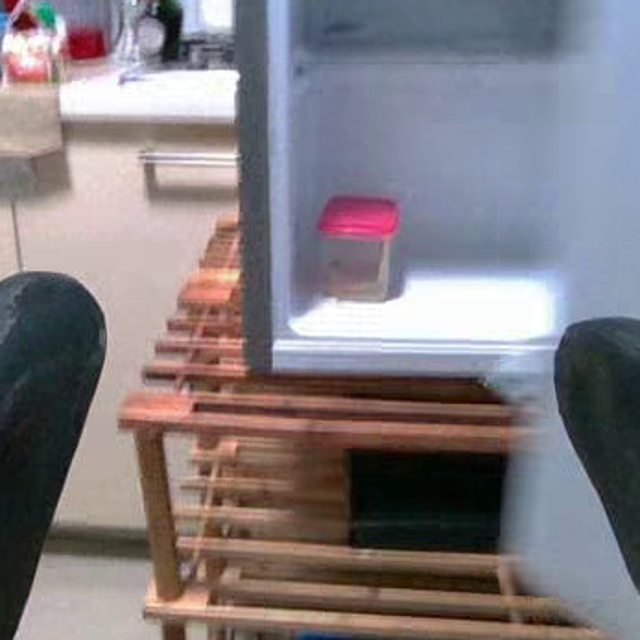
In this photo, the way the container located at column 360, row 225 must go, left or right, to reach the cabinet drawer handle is left.
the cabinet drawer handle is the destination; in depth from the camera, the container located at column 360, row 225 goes farther
